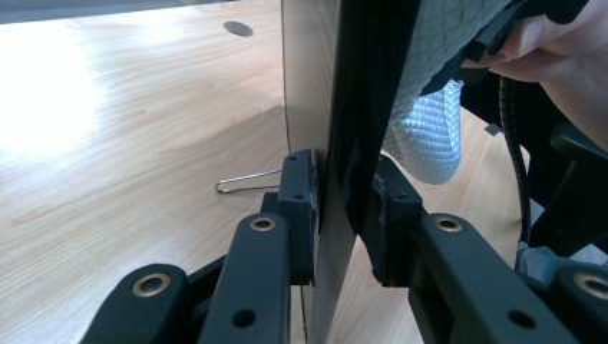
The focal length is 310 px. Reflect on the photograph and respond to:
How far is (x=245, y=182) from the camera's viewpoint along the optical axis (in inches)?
12.03

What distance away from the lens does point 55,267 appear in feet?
0.674

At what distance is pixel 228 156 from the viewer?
0.320m

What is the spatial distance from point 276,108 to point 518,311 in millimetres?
373

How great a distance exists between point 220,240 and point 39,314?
0.389 feet

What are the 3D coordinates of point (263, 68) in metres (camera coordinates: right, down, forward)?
(-0.060, -0.153, 0.457)

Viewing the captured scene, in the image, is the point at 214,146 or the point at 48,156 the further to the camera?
the point at 214,146

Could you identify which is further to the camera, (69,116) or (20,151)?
(69,116)

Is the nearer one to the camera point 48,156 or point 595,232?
point 48,156

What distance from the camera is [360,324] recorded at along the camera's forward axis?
25.0 cm

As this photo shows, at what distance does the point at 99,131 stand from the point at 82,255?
126 mm

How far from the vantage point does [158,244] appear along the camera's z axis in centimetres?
23.8

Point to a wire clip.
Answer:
(247, 181)

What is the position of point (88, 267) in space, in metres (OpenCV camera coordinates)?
(-0.148, 0.065, 0.212)

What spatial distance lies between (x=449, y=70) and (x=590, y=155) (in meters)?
0.392

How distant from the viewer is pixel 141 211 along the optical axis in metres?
0.251

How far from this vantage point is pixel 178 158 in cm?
29.8

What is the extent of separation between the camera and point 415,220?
8.1cm
